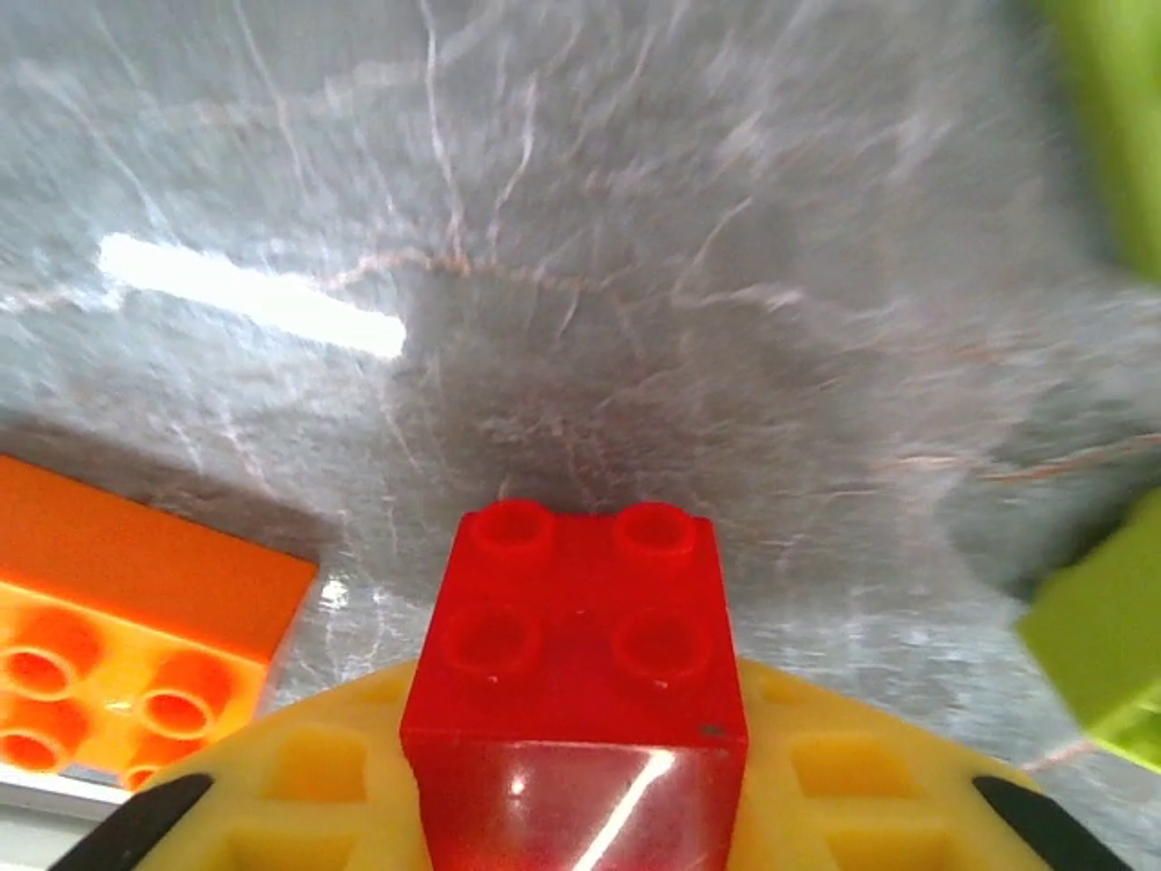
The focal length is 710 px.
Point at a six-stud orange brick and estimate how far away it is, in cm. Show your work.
Pixel: (147, 617)
Edges: (70, 763), (159, 510)
Size in pixels = sqrt((159 - 70)^2 + (763 - 510)^2) = 268 px
Physical size ≈ 3.4 cm
Depth = focal length * physical size / size in pixels = 710 * 3.4 / 268 = 9.0 cm
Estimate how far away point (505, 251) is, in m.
0.080
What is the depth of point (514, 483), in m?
0.095
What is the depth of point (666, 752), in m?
0.066
